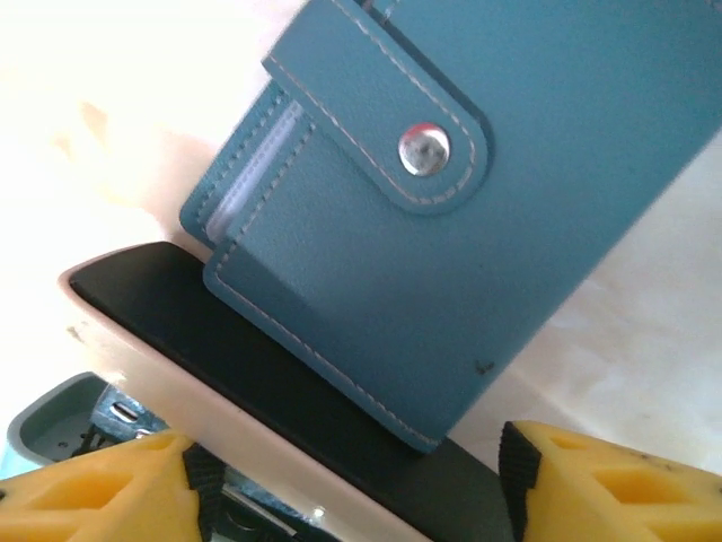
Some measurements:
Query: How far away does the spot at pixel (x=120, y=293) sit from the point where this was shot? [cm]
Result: around 7.8 cm
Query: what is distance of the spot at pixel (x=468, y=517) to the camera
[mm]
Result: around 87 mm
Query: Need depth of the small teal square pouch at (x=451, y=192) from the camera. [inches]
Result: around 3.2 in
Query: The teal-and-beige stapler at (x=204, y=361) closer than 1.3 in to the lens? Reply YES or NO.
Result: NO
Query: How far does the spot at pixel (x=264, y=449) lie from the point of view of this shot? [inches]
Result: around 2.9 in
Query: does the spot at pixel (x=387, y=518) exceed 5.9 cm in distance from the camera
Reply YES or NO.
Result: YES
